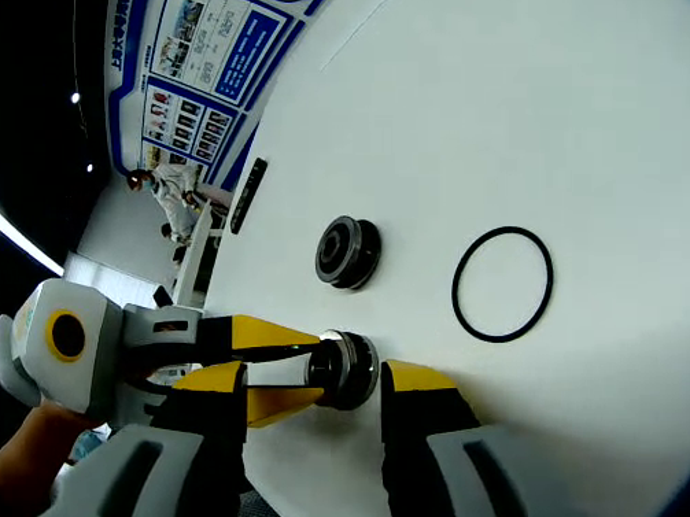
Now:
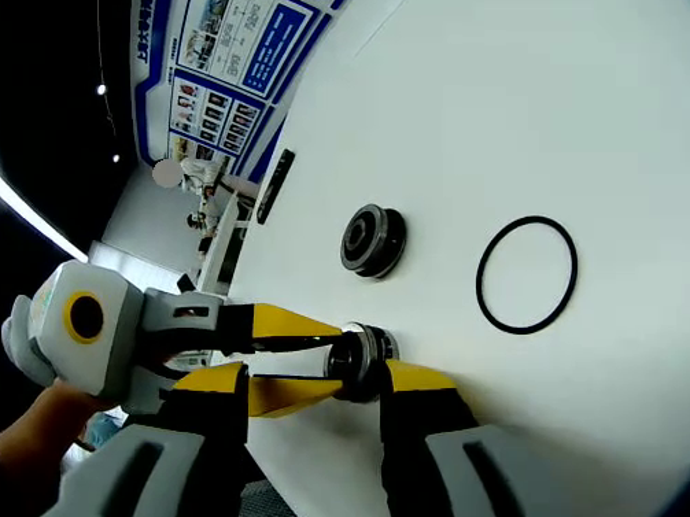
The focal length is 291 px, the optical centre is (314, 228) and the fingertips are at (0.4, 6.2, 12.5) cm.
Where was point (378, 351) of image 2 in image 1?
[357, 357]
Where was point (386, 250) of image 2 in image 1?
[361, 261]
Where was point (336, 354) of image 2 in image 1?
[316, 362]
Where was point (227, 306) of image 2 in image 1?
[205, 319]
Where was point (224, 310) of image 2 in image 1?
[203, 323]
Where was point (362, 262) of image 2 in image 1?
[338, 274]
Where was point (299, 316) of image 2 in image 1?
[277, 326]
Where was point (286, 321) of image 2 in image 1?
[264, 332]
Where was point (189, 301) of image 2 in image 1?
[168, 315]
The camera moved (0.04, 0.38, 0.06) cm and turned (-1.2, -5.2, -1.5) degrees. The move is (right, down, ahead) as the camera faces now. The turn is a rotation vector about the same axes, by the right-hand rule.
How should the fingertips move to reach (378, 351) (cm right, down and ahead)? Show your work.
Match in image 1: (357, 357)
Lens distortion: small
Without the rotation = (357, 357) rotated by (1.2, 5.2, 1.5) degrees = (381, 353)
Disparity in x = 381 − 378 = 3 px, too small to triangulate
Depth by eye ≈ 12.5 cm
Right of the camera ≈ 3.0 cm
Down from the camera ≈ 5.8 cm
Offset = (right, down, depth) − fingertips = (3.0, 5.8, 12.5) − (0.4, 6.2, 12.5) = (2.6, -0.4, 0.0) cm
Would closing now pinch that exact spot? maybe
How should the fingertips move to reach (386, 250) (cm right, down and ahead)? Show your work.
Match in image 1: (361, 261)
Lens distortion: small
Without the rotation = (361, 261) rotated by (1.2, 5.2, 1.5) degrees = (388, 257)
Disparity in y = 257 − 250 = 7 px, too small to triangulate
Depth by eye ≈ 15.4 cm
Right of the camera = (x − centre x) × depth / focal length = (386 − 314) × 15.4 / 291 = 3.8 cm
Down from the camera = (y − centre y) × depth / focal length = (250 − 228) × 15.4 / 291 = 1.2 cm
Offset = (right, down, depth) − fingertips = (3.8, 1.2, 15.4) − (0.4, 6.2, 12.5) = (3.4, -5.0, 2.9) cm
Would closing now pinch that exact spot? no
